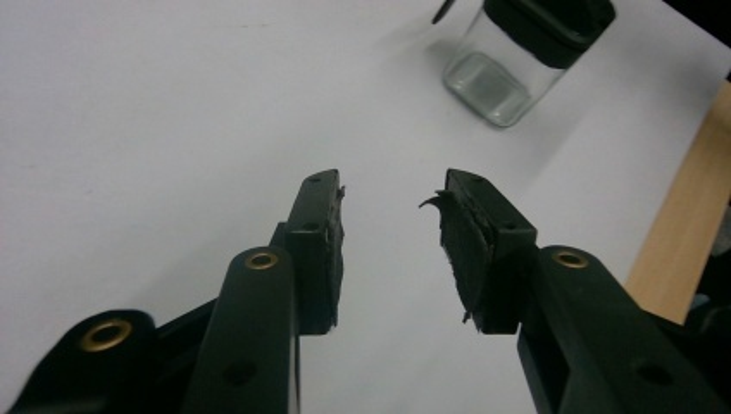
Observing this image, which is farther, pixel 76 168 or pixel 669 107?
pixel 669 107

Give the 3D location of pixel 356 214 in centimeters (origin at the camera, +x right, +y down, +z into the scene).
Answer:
(-0.6, 0.5, 23.4)

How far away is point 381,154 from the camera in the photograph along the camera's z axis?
260mm

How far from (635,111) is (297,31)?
1.095 feet

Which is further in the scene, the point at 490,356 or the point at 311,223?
the point at 490,356

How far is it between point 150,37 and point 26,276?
16.7 cm

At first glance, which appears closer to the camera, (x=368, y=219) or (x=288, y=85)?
(x=368, y=219)

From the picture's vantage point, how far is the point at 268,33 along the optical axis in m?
0.282

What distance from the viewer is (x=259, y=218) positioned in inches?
8.48

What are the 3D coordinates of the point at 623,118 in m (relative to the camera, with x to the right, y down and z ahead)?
(0.248, -0.086, 0.358)

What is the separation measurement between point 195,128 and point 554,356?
0.742 feet

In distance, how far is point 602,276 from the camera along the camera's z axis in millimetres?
69

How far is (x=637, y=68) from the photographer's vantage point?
16.13 inches

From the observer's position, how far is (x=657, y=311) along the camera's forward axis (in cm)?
26.6

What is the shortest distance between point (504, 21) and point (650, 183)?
205mm

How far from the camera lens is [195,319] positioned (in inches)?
2.70

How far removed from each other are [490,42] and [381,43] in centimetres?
8.9

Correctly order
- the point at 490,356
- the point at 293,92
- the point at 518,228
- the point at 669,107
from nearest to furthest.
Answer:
the point at 518,228 → the point at 490,356 → the point at 293,92 → the point at 669,107

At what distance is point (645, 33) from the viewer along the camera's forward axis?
1.486 ft

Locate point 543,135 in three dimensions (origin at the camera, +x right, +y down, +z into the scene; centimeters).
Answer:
(15.1, -6.1, 31.5)

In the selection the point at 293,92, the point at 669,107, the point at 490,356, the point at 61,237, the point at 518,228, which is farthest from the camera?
the point at 669,107

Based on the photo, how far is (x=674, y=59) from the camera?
443 millimetres

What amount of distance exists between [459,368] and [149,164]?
209 millimetres
